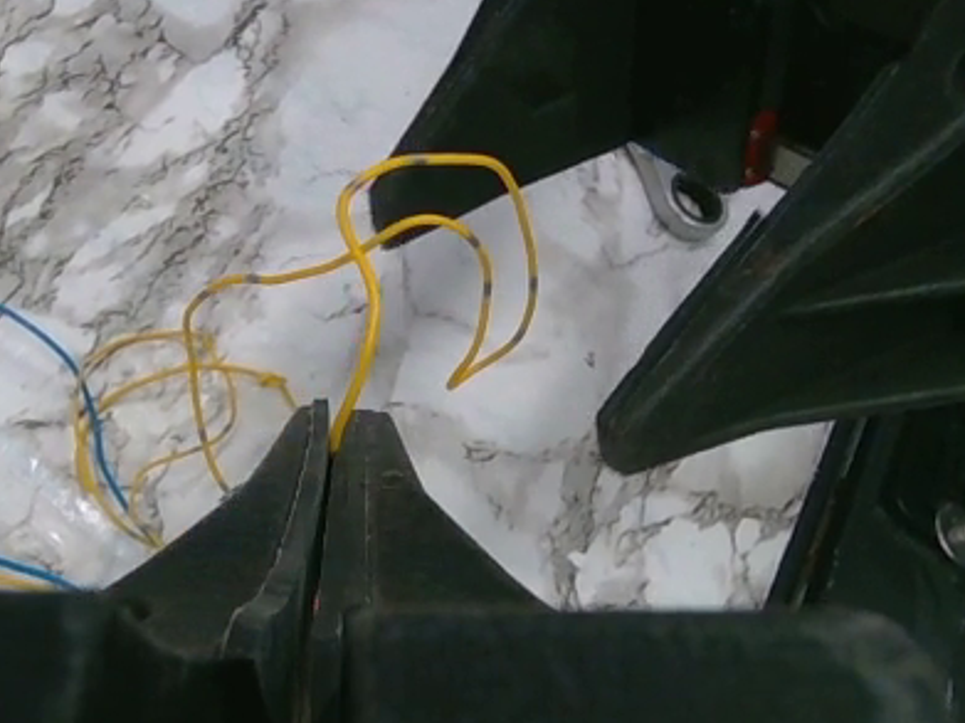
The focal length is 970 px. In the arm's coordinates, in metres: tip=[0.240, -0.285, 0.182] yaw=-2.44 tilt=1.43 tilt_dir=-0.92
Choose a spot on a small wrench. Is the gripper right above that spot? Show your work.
Small wrench: at (689, 206)
Where the gripper would land: (170, 656)
Gap right in the picture ≈ 0.217 m
Gap up in the picture ≈ 0.217 m
Picture right, in the arm's axes = (cos(yaw), sin(yaw)) = (cos(-2.44), sin(-2.44)) = (-0.764, -0.645)
Picture up, in the arm's axes = (-sin(yaw), cos(yaw)) = (0.645, -0.764)
Move = gap right × picture right + gap up × picture up = 0.217 × (-0.764, -0.645) + 0.217 × (0.645, -0.764) = (-0.026, -0.306) m
New position = tip + move = (0.240, -0.285) + (-0.026, -0.306) = (0.214, -0.591) m
Length of the move = √((-0.026)² + (-0.306)²) = 0.307 m
Lined up (within 0.02 m)? 0.307 ≥ 0.02, so no
